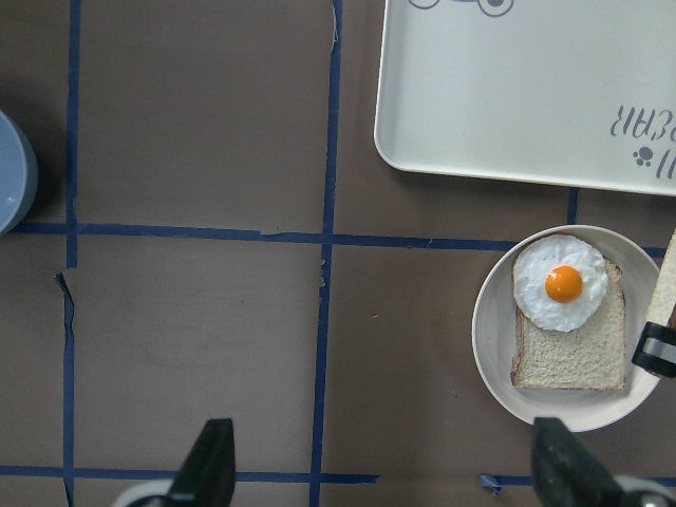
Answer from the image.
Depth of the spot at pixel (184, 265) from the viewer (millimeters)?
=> 467 mm
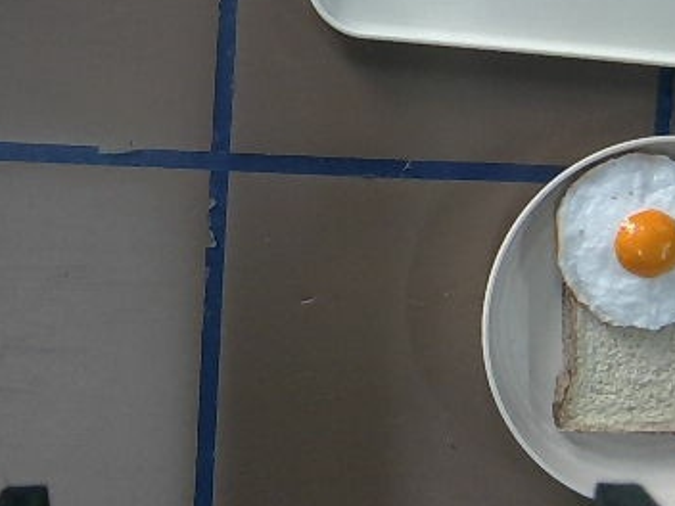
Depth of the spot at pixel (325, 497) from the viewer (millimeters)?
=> 498 mm
